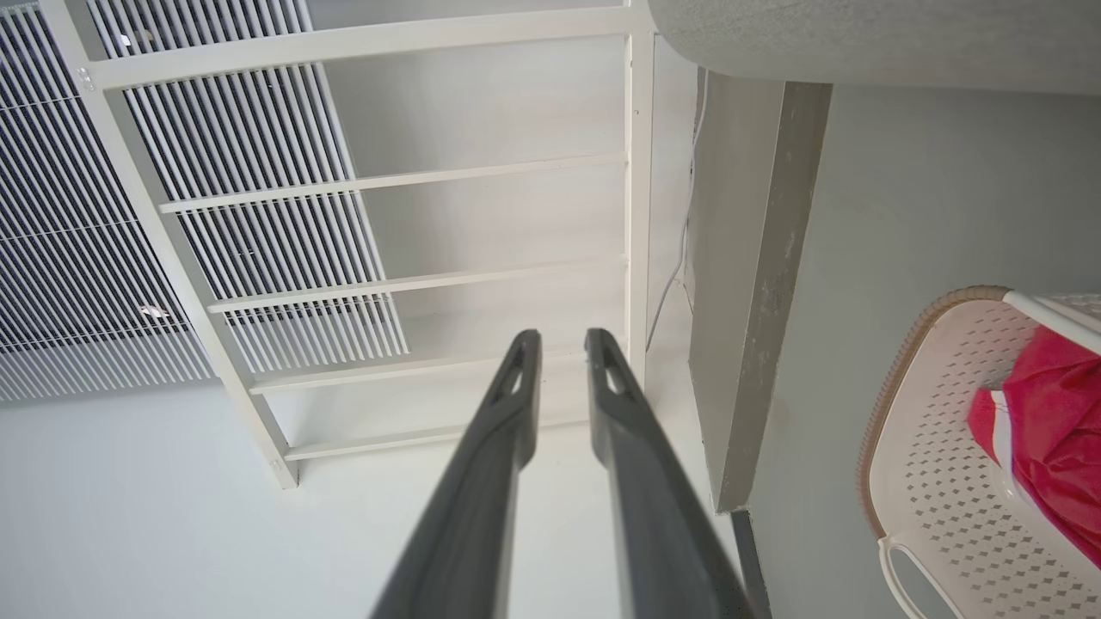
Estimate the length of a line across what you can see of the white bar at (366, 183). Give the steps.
True span ≈ 80.4 cm
Edge pixels: (160, 207), (626, 155)
Span in pixels = √((626 − 160)² + (207 − 155)²) = 469 px
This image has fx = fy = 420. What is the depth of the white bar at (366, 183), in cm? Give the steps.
Depth = focal length × true span / span in pixels = 420 × 80.4 / 469 = 72.0 cm
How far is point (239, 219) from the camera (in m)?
0.735
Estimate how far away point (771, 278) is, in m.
0.701
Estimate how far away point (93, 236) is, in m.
0.843
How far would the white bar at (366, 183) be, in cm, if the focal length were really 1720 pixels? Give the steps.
Depth = focal length × true span / span in pixels = 1720 × 80.4 / 469 = 294.9 cm
